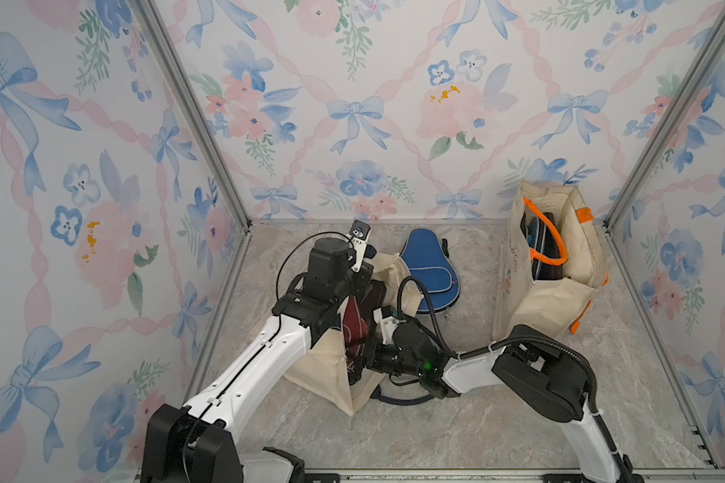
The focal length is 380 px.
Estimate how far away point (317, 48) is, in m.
0.86
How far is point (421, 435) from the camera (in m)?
0.83
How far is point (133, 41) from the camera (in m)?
0.77
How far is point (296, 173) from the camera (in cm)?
113.0
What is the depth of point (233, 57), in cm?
87.4
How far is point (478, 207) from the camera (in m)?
1.23
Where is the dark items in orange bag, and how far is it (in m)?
(541, 239), 0.932 m
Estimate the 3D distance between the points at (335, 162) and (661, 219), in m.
0.91
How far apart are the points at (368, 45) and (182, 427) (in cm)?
81.4
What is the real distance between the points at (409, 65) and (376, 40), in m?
0.09
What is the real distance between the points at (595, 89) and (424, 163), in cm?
46.3
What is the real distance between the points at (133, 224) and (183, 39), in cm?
42.7
